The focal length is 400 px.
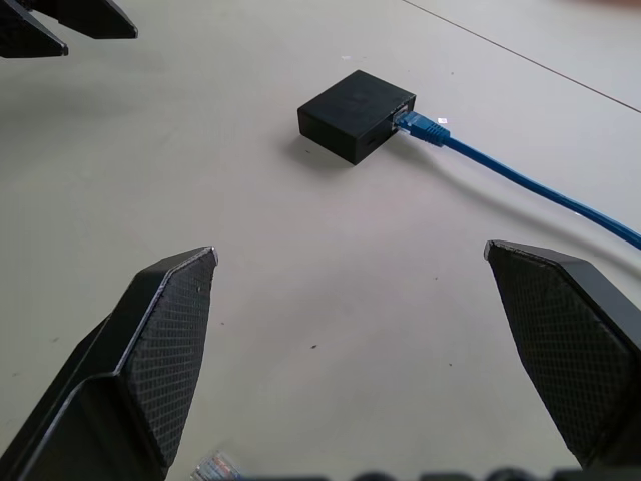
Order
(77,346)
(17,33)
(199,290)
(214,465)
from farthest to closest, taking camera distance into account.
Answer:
1. (17,33)
2. (214,465)
3. (199,290)
4. (77,346)

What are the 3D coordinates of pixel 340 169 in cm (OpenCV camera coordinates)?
(1.3, -3.9, 21.8)

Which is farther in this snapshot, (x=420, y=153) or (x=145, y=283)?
(x=420, y=153)

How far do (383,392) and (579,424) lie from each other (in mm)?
82

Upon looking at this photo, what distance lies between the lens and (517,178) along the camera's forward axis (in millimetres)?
199

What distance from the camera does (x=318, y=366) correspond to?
150 millimetres

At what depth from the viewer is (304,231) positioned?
19.2 cm

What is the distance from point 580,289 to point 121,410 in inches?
3.06

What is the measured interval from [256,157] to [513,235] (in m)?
0.140

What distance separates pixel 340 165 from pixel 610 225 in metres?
0.132

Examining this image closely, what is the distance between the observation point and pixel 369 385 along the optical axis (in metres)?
0.145

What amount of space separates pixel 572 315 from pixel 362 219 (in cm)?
12.8

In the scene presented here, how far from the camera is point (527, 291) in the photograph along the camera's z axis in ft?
0.274

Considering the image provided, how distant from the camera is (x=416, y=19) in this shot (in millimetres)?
317

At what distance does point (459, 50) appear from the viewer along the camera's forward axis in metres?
0.285

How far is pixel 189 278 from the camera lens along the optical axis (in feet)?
0.271

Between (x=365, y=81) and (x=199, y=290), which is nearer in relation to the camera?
(x=199, y=290)

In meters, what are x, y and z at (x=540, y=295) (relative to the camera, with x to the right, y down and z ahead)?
(0.045, 0.011, 0.079)

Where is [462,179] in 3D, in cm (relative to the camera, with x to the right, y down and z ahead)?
(7.6, -3.2, 20.6)

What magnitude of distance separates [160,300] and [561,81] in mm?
289

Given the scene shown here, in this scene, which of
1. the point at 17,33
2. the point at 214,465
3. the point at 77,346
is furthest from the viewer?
the point at 17,33

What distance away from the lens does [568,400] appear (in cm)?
7.0

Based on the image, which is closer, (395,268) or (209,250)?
(209,250)
